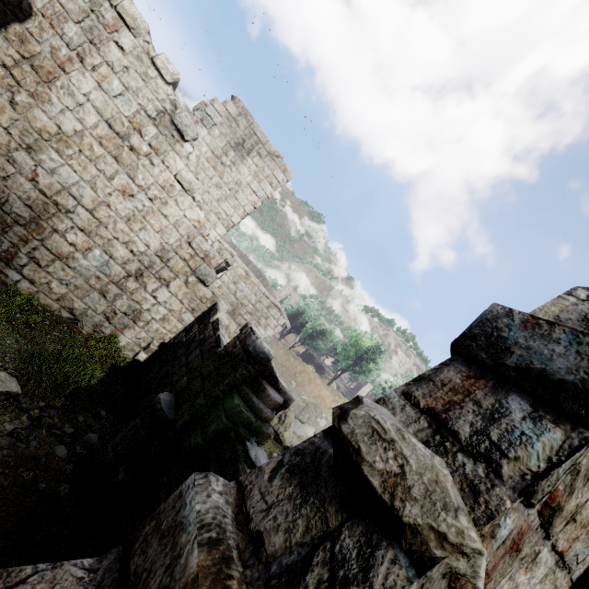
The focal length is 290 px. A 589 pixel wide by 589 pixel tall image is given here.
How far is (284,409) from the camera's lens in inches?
224

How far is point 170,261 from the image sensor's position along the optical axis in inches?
356

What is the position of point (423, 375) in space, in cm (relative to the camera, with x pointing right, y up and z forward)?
(80, -50, 182)

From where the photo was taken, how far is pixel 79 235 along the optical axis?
7.97m

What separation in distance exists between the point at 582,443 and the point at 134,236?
9.56 meters

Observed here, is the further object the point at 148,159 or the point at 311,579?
the point at 148,159

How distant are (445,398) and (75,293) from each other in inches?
382

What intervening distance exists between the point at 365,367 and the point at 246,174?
4482cm

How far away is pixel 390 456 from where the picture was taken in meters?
1.19

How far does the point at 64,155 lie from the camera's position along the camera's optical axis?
7426mm

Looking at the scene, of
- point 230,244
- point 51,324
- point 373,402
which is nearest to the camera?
point 373,402

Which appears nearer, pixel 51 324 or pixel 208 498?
pixel 208 498

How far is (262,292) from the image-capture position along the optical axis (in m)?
15.8

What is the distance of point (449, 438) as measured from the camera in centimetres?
142

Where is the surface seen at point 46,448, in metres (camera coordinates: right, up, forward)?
(-4.23, -2.63, 5.03)

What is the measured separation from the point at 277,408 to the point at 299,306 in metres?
52.5

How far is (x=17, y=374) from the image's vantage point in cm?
575

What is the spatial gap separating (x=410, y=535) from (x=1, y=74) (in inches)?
422

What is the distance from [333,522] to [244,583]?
0.40 m

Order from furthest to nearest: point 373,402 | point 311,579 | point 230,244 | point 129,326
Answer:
point 230,244 > point 129,326 > point 373,402 > point 311,579

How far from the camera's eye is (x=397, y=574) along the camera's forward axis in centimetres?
104

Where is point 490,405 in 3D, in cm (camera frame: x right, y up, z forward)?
(102, -58, 153)

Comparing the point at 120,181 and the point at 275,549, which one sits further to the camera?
the point at 120,181
